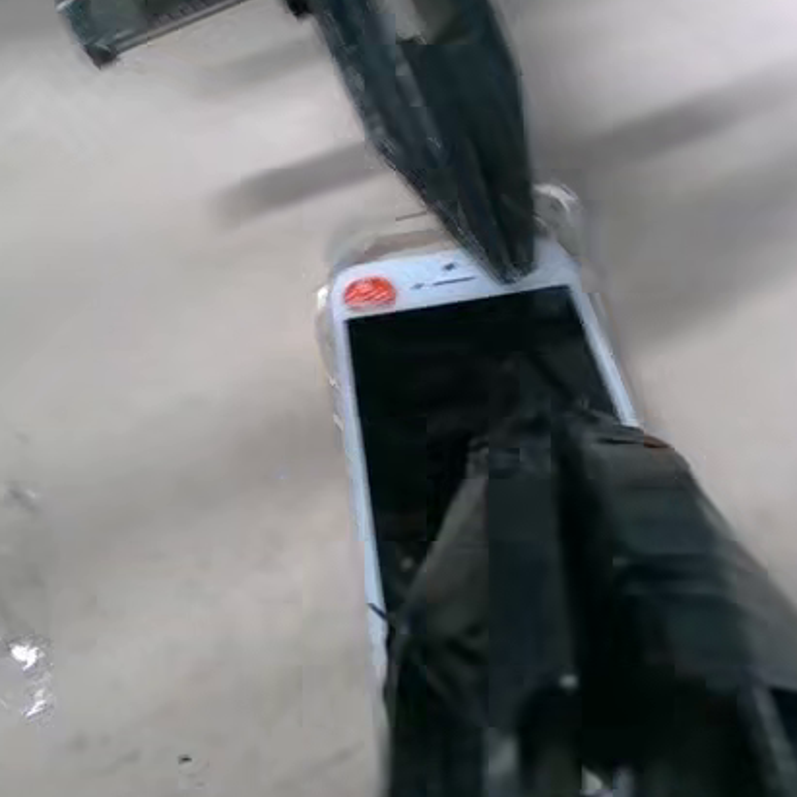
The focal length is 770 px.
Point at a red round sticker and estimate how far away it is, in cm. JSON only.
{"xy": [375, 289], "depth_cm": 16.8}
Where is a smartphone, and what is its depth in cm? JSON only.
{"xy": [435, 342], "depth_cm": 16.1}
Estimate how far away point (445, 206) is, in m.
0.152
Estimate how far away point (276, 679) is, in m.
0.133
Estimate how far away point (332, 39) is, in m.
0.143
